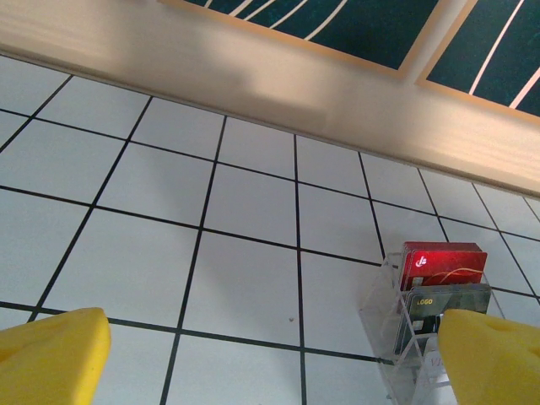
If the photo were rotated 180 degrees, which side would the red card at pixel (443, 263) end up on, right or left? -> left
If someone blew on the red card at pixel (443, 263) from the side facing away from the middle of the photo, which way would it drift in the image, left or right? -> left
